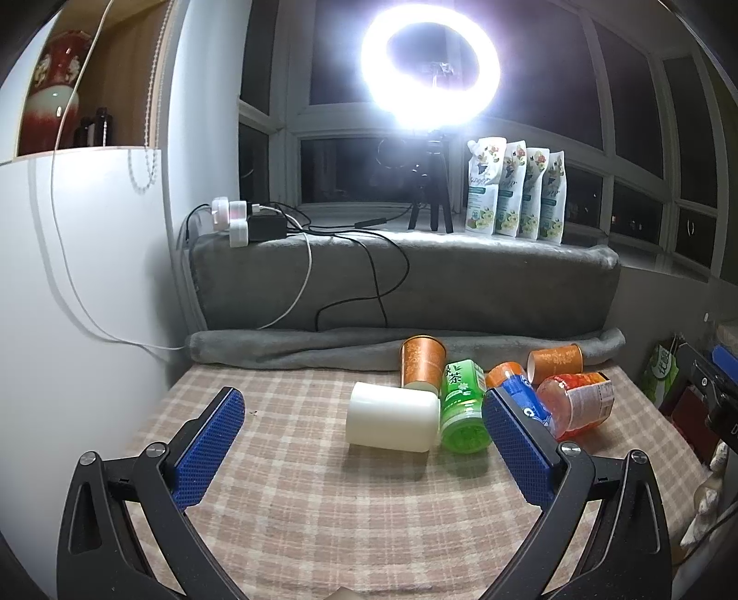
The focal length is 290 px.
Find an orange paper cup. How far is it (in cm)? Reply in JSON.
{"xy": [420, 367], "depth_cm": 36.7}
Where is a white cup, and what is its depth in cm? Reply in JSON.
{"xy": [392, 423], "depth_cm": 27.9}
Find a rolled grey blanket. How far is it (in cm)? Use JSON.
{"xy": [295, 344], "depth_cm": 44.9}
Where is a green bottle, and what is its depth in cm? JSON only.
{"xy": [461, 406], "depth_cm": 28.8}
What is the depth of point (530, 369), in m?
0.389
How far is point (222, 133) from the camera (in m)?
0.543
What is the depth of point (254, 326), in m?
0.491
